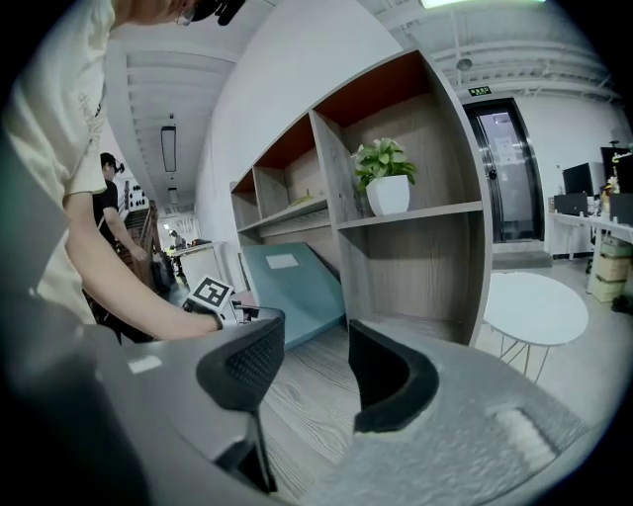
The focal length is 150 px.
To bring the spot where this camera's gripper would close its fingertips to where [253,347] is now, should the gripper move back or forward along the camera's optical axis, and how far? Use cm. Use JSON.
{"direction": "back", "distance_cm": 3.4}

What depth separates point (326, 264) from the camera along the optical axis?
1.727 ft

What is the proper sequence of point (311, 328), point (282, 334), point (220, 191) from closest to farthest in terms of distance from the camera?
point (282, 334)
point (311, 328)
point (220, 191)

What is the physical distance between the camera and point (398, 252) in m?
0.35

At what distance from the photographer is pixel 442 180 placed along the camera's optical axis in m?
0.24

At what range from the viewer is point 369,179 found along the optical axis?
0.933 feet

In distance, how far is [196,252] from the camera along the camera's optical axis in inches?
40.67

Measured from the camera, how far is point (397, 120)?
26.2 centimetres

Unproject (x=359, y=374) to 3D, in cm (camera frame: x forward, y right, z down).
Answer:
(8.4, 3.0, 8.9)

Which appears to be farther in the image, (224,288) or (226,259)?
(226,259)

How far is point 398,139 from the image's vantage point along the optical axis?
0.28 meters

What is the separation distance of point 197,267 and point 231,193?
79.0 cm

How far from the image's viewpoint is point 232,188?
66.3 cm

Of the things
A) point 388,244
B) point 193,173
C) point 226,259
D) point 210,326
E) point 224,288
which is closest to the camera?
point 210,326

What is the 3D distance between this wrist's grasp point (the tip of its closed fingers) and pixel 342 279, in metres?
0.22

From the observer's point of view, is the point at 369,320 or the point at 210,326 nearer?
the point at 210,326

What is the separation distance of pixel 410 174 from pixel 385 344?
1.003 ft

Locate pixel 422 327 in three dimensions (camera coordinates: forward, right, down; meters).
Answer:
(0.295, 0.260, 0.195)

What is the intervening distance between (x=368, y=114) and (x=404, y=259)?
0.38 m

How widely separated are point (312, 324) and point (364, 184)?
34.0cm

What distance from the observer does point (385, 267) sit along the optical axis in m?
0.38

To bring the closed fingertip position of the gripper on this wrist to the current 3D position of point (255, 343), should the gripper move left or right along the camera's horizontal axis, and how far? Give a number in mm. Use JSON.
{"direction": "left", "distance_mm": 28}

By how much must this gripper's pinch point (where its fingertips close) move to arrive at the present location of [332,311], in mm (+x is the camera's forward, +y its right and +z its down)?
(275, 51, 119)

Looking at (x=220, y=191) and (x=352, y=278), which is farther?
(x=220, y=191)

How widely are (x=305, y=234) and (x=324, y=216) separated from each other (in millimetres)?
135

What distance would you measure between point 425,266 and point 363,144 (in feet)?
1.13

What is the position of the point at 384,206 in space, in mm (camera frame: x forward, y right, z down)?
(250, 122, -76)
